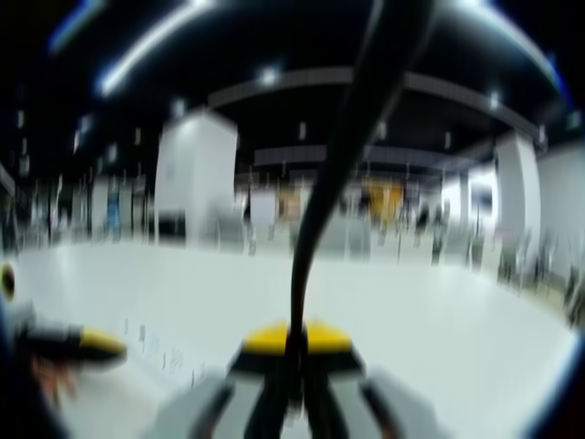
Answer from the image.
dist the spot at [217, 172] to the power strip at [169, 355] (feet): 10.3
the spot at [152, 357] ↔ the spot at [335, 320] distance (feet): 0.8
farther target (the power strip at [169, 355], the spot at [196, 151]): spot at [196, 151]
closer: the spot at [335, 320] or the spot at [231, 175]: spot at [335, 320]
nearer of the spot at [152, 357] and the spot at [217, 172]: spot at [152, 357]
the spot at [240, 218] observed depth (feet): 7.3
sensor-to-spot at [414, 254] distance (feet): 5.8
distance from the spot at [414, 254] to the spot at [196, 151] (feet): 10.1
